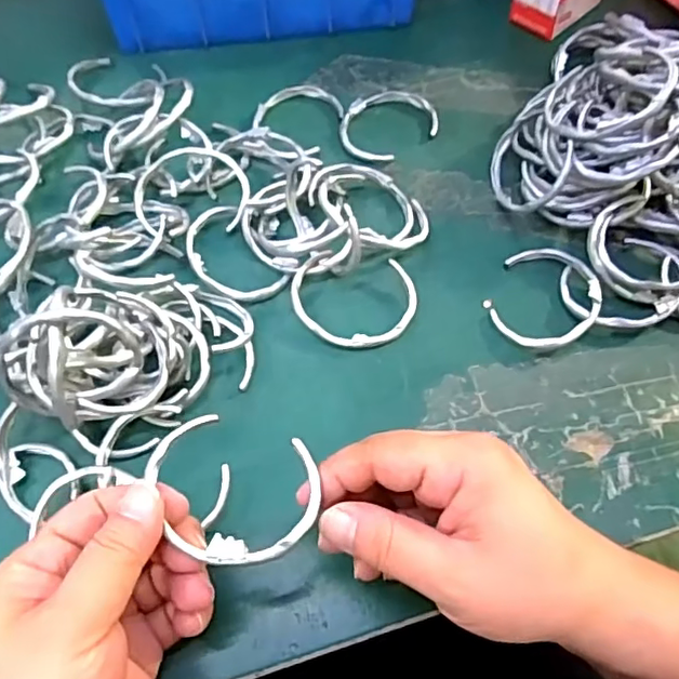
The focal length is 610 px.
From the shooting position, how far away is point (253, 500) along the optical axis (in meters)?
0.29

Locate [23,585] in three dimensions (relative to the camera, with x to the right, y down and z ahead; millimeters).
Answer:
(-108, 84, 209)

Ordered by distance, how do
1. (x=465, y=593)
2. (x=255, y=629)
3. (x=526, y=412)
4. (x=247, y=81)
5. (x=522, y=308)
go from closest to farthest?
1. (x=465, y=593)
2. (x=255, y=629)
3. (x=526, y=412)
4. (x=522, y=308)
5. (x=247, y=81)

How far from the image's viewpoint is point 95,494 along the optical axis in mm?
241

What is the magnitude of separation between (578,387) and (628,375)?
0.03 meters

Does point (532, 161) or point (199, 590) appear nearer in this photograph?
point (199, 590)

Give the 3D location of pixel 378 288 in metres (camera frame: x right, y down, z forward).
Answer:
(0.023, -0.029, 0.351)

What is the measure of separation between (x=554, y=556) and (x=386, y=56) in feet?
1.23

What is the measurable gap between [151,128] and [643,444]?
0.33m

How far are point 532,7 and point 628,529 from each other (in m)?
0.36

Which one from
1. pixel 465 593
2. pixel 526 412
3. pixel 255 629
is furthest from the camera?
pixel 526 412

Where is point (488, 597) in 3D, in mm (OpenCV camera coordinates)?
(51, 88, 210)

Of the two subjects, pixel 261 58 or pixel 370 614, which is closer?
pixel 370 614

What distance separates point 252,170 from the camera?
1.299 feet

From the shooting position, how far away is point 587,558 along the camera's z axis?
21.7 centimetres

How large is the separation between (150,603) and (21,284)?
19.7cm

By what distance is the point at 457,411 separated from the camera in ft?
1.03

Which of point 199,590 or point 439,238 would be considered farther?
point 439,238

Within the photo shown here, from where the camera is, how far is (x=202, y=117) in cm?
42.0

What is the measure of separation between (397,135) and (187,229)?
0.507ft

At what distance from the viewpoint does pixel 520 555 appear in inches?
8.25

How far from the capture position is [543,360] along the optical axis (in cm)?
32.6

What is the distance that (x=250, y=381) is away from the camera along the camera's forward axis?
32.0 cm
